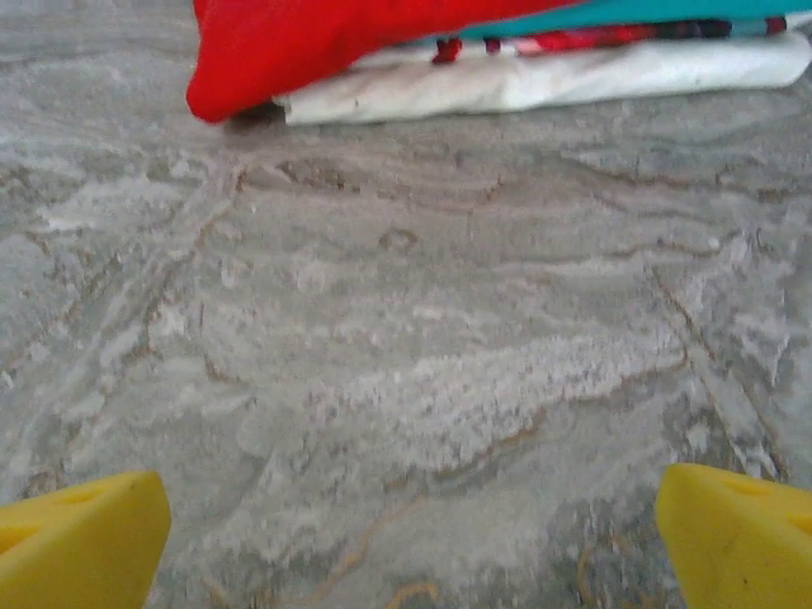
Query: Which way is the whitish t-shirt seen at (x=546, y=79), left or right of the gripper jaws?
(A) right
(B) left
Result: A
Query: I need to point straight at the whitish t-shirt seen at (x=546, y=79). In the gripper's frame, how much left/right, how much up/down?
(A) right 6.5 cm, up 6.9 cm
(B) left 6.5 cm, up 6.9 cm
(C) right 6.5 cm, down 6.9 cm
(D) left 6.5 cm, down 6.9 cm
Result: A
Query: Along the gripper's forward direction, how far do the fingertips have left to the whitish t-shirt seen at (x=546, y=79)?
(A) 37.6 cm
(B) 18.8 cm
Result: B
